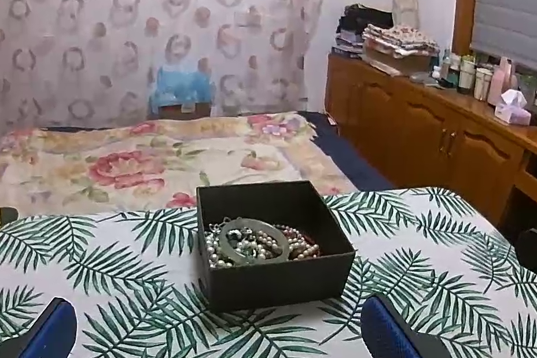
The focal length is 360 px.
Keeping the floral cover at (150,164) where it is, which way must the black box at (289,203) be moved to reach it, right or left?
Options: right | left
left
Answer farther or closer: relative to the camera, which way must the black box at (289,203) move to reach the floral cover at (150,164)?
Options: closer | farther
farther
Based on the image, is the black box at (289,203) more than 0.08m across?
Options: No | Yes
Yes
